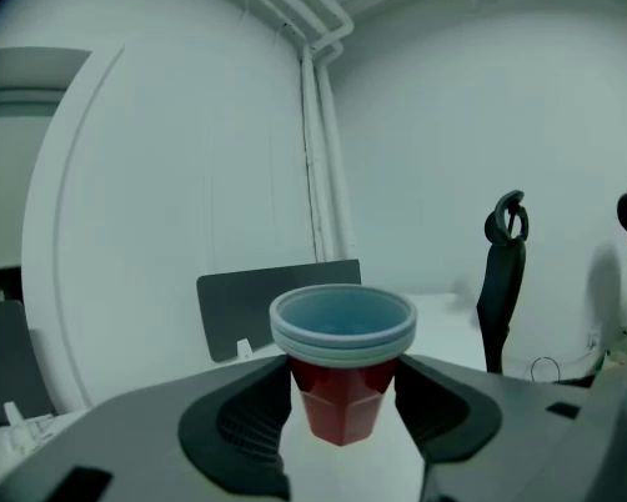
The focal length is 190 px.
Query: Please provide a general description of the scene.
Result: A gripper holds a red, cup-shaped object with a pale rim above a light surface. Behind it are a dark rectangular panel, a tall black upright object and plain pale walls. White pipes run up the corner of the room to the ceiling.
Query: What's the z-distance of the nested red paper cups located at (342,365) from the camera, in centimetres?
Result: 6.1 centimetres.
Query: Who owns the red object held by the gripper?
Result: The photo does not reveal its owner.
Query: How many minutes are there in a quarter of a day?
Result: 360 minutes
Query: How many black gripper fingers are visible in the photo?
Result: There are two black gripper fingers visible.
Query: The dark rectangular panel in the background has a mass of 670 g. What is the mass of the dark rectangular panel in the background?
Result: 670 g
